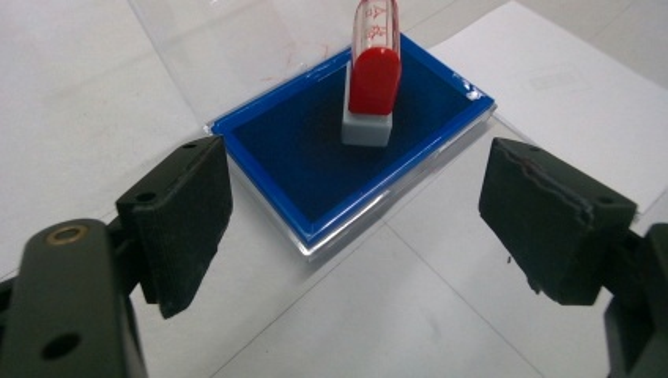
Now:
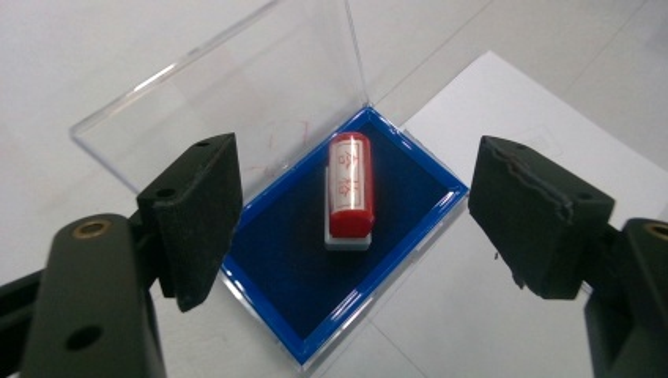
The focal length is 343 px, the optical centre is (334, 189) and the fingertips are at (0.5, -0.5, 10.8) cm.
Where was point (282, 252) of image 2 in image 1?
[295, 142]
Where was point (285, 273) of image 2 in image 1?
[297, 160]
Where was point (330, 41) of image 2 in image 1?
out of view
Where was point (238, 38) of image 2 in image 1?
out of view
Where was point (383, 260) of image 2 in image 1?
[402, 157]
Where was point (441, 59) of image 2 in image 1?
[465, 4]
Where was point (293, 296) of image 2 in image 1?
[303, 182]
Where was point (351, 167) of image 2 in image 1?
[378, 17]
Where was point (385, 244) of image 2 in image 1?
[404, 144]
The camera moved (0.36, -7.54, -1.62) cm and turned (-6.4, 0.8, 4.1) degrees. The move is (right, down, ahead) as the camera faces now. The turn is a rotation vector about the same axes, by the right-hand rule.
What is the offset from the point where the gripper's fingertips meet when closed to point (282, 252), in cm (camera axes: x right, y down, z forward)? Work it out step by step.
Same point in image 1: (295, 142)
Lens distortion: small
Corrected for the turn = (295, 142) rotated by (6.4, -0.8, -4.1) degrees = (285, 105)
Disparity in y = 105 - 252 = -147 px
Pixels from centre = 105 - 189 = -84 px
Depth = (focal length × move down - pixels from centre × move ahead) / disparity = (343 × (-7.54) - (-84) × (-1.62)) / (-147) = (-2586.22 - 136.08) / (-147) = -2722.3 / (-147) = 18.5 cm
Right of the camera = (x - centre x) × depth / focal length = (282 - 334) × 18.5 / 343 = -2.8 cm
Down from the camera = (y - centre y) × depth / focal length = (252 - 189) × 18.5 / 343 = 3.4 cm
Offset = (right, down, depth) - fingertips = (-2.8, 3.4, 18.5) - (0.5, -0.5, 10.8) = (-3.3, 3.9, 7.7) cm
Between the fingers? no
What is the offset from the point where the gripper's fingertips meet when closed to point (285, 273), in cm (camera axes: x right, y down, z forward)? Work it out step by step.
Same point in image 1: (297, 160)
Lens distortion: small
Corrected for the turn = (297, 160) rotated by (6.4, -0.8, -4.1) degrees = (288, 124)
Disparity in y = 124 - 273 = -149 px
Pixels from centre = 124 - 189 = -65 px
Depth = (focal length × move down - pixels from centre × move ahead) / disparity = (343 × (-7.54) - (-65) × (-1.62)) / (-149) = (-2586.22 - 105.3) / (-149) = -2691.52 / (-149) = 18.1 cm
Right of the camera = (x - centre x) × depth / focal length = (285 - 334) × 18.1 / 343 = -2.6 cm
Down from the camera = (y - centre y) × depth / focal length = (273 - 189) × 18.1 / 343 = 4.4 cm
Offset = (right, down, depth) - fingertips = (-2.6, 4.4, 18.1) - (0.5, -0.5, 10.8) = (-3.1, 4.9, 7.3) cm
Between the fingers? no
